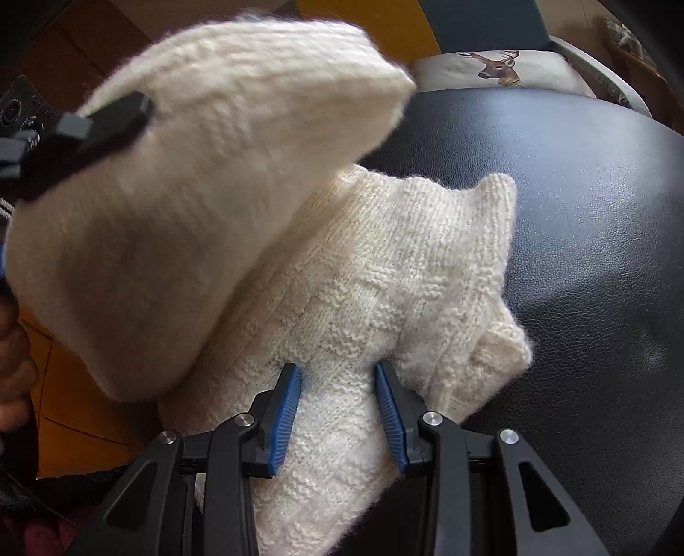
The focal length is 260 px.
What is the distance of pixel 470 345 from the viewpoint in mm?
88

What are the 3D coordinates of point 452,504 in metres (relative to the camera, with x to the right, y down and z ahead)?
(0.027, 0.048, 0.042)

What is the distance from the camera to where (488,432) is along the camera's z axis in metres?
0.11

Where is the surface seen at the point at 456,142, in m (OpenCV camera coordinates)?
(0.122, -0.158, 0.214)

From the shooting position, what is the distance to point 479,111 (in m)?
0.22

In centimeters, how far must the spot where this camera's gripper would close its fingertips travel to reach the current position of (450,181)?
17.8

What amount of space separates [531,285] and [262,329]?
153 millimetres

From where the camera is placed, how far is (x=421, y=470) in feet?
0.21

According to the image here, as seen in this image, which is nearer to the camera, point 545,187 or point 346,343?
point 346,343

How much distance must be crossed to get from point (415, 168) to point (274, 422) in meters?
0.24

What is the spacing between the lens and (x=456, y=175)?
7.63 inches

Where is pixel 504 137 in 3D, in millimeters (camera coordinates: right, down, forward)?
(168, -159, 186)

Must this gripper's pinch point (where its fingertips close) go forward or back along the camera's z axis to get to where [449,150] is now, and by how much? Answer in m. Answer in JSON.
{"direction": "forward", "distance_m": 0.083}

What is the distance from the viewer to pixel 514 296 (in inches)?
5.14

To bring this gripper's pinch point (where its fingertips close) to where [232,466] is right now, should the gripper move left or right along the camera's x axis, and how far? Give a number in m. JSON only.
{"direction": "left", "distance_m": 0.028}

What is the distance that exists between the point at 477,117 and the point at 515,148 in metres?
0.08

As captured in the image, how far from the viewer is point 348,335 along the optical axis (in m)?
0.11

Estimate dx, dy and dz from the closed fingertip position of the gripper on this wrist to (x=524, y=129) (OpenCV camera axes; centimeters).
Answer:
(19.5, -21.2, 4.9)

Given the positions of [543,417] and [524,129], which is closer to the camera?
[543,417]

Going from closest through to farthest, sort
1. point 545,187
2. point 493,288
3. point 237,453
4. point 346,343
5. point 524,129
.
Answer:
point 237,453 → point 493,288 → point 346,343 → point 545,187 → point 524,129

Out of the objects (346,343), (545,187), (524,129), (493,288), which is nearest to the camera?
(493,288)

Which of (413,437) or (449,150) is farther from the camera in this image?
(449,150)

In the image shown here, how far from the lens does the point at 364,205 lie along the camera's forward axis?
0.13 metres

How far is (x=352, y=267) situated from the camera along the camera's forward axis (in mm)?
118

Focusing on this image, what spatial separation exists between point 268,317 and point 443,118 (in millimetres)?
303

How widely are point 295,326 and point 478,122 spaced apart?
288 mm

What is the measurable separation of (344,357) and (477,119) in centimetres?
29.7
